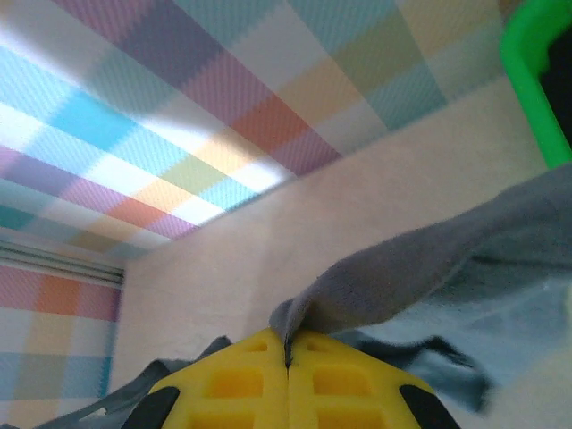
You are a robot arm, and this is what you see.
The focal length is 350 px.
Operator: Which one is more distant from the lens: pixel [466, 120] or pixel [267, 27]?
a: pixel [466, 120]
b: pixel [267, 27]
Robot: a
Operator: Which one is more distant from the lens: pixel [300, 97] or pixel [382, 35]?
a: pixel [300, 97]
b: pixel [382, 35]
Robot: a
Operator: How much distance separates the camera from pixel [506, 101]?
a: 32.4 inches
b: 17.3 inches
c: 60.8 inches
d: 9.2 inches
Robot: b
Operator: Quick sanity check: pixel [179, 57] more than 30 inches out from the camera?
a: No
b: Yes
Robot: a
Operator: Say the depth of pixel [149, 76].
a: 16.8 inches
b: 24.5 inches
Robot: a
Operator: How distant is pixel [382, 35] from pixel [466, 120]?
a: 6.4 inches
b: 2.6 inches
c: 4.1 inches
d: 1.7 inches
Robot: a
